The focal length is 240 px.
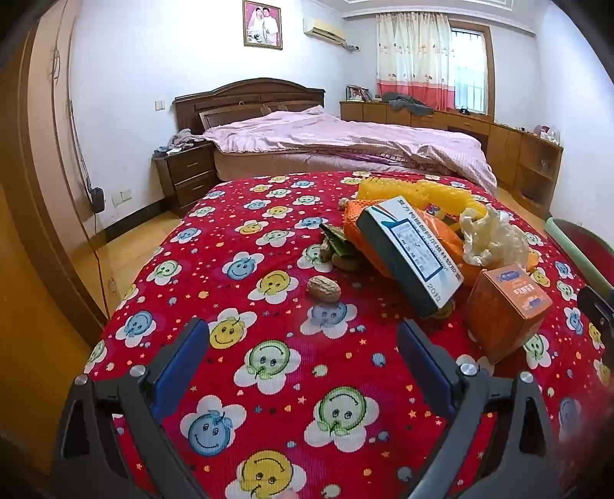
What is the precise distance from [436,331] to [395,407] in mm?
63

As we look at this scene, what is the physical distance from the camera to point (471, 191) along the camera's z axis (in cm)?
36.9

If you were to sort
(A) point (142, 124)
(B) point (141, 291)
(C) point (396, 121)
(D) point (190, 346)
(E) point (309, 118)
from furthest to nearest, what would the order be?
(C) point (396, 121) → (E) point (309, 118) → (A) point (142, 124) → (B) point (141, 291) → (D) point (190, 346)

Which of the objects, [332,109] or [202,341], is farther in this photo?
[332,109]

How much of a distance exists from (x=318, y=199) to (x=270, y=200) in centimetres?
7.3

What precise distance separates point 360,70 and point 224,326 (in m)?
4.267

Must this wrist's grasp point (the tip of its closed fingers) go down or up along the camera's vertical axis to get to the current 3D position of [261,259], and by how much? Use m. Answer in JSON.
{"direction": "up", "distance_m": 0.030}

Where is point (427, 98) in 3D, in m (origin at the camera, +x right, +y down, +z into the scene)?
(1.763, -2.239, 2.503)

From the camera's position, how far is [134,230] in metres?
1.588

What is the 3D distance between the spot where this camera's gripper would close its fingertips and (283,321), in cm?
3.8

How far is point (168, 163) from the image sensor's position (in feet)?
4.653

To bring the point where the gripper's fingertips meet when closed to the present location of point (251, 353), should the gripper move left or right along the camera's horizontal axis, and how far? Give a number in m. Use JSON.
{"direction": "left", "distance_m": 0.034}

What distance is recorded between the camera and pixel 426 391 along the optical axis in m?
0.070

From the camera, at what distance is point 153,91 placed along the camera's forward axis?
4.251 feet

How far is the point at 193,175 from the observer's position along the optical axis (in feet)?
5.271

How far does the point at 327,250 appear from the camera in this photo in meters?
0.217

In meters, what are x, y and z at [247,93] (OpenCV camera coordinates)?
(-0.584, -1.634, 1.957)

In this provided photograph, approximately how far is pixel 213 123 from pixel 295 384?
2.249 metres

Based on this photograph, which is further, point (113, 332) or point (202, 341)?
point (113, 332)

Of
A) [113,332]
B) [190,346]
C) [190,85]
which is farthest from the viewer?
[190,85]

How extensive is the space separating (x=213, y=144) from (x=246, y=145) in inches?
14.35

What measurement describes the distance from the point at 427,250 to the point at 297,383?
127mm

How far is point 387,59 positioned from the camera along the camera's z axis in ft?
8.311

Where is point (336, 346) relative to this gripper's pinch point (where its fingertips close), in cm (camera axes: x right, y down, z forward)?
(2.1, 2.4, 1.1)

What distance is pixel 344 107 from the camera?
320.0 cm

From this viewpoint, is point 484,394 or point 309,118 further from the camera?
point 309,118

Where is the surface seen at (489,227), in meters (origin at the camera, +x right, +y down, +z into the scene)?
(0.149, -0.021, 0.146)
